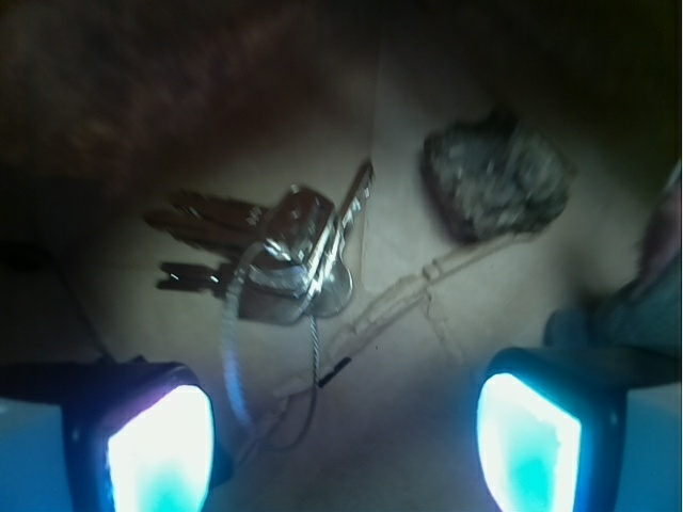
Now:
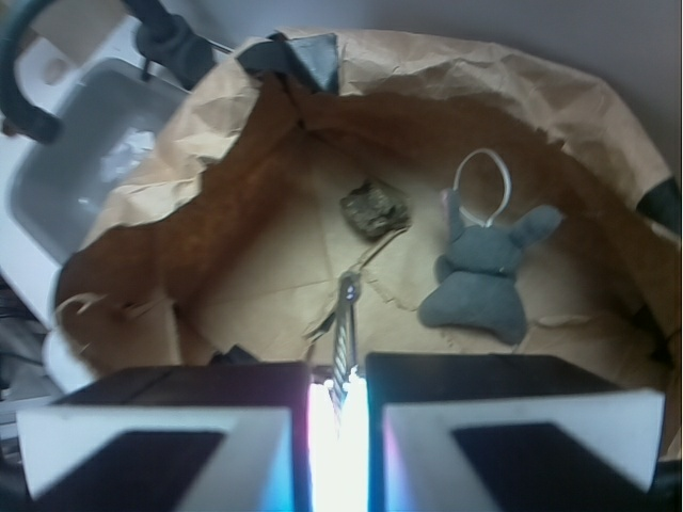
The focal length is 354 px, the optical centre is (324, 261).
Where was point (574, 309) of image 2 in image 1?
out of view
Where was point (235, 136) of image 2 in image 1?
out of view
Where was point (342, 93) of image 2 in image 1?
out of view
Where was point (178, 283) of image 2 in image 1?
[59, 213]
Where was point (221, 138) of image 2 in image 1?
out of view
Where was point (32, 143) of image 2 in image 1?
out of view
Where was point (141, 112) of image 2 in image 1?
out of view
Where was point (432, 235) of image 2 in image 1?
[580, 263]
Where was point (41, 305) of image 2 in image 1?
out of view
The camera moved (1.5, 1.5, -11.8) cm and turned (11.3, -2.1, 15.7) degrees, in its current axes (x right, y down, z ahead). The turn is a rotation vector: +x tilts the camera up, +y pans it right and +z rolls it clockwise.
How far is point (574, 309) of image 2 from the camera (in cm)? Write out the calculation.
In image 1: out of view, so can't triangulate
Estimated depth ≈ 19.0 cm
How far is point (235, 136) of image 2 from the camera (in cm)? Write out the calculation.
In image 1: out of view, so can't triangulate
Estimated depth ≈ 13.7 cm
